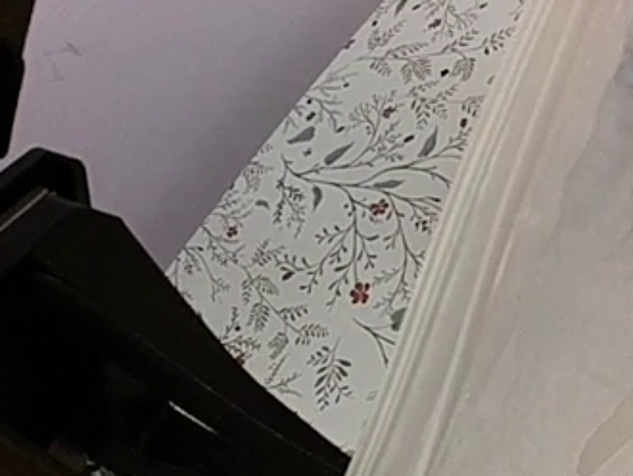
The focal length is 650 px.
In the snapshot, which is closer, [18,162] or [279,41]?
[18,162]

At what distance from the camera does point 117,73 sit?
0.602 meters

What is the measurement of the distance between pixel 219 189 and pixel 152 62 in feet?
0.522

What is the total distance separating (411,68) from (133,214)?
0.313 meters

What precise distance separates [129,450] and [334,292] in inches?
14.26

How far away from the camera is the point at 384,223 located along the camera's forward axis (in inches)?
19.86

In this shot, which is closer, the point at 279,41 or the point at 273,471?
the point at 273,471

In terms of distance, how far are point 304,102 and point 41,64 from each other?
26.6cm

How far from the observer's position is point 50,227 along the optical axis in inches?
4.77

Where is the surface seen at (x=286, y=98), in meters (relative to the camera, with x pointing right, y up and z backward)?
(-0.034, 0.155, -0.722)

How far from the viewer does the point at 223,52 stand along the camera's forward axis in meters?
0.661

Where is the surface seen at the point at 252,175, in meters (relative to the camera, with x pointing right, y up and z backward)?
(-0.064, 0.062, -0.647)

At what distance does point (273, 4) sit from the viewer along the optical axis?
676 mm

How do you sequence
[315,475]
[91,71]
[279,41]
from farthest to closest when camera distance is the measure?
[279,41]
[91,71]
[315,475]

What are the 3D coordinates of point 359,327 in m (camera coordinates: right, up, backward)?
(0.031, -0.064, -0.465)

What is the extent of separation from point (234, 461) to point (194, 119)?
568 mm

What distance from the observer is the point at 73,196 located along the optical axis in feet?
0.476

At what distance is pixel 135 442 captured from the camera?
0.460 ft

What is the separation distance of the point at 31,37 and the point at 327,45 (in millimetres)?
334

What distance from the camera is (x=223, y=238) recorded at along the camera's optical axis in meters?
0.620

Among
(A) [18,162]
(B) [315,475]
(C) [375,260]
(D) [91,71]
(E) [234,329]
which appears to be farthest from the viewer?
(D) [91,71]

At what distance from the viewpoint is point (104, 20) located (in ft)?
1.894

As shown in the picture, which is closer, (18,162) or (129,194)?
(18,162)
